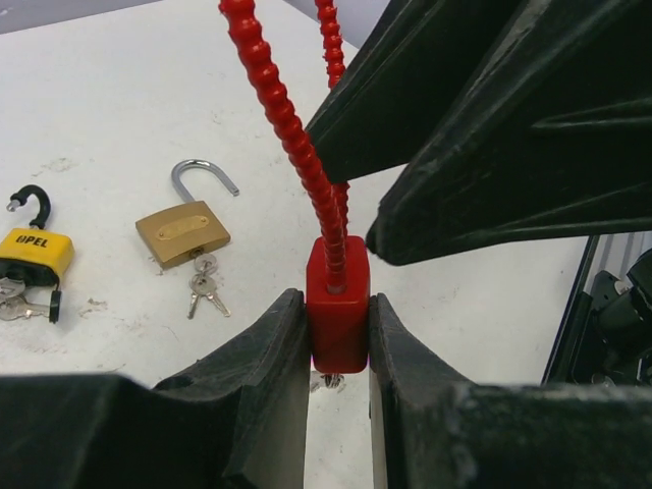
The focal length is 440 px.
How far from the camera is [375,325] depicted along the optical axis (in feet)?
0.356

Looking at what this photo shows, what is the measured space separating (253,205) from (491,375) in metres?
0.293

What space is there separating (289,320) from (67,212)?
36.7cm

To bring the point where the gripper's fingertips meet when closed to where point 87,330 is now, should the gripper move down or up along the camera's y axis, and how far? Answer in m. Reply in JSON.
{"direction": "down", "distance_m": 0.047}

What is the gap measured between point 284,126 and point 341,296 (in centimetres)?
5.5

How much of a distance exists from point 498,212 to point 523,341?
0.415 m

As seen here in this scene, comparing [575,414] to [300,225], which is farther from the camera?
[300,225]

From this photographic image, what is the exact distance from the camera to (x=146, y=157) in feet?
1.533

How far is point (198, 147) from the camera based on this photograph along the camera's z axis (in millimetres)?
496

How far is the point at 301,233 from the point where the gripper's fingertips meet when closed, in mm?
313

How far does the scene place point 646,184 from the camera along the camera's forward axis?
0.096 metres

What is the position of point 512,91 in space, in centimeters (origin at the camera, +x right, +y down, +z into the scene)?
(3.3, -2.7, 7.5)

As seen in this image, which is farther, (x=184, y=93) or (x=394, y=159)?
(x=184, y=93)

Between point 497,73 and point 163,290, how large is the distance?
0.352 meters

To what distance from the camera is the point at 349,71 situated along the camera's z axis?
11.3 centimetres

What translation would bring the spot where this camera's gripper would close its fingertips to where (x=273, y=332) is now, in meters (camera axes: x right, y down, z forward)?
(-0.016, 0.002, -0.046)

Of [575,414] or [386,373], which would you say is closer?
[575,414]

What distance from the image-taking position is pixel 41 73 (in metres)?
0.500

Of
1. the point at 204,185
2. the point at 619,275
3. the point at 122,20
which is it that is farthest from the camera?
the point at 122,20

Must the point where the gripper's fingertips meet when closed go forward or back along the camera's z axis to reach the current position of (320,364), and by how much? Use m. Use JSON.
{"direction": "back", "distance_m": 0.048}

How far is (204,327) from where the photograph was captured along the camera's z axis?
1.210 ft

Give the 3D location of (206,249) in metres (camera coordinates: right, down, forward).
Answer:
(-0.108, 0.004, 0.409)

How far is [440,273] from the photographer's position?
47.8 centimetres

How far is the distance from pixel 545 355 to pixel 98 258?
1.444 ft

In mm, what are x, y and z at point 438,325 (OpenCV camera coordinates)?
(113, 81, 433)

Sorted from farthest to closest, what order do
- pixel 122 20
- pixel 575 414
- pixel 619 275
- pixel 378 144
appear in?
pixel 122 20 → pixel 619 275 → pixel 378 144 → pixel 575 414

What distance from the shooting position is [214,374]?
0.261 feet
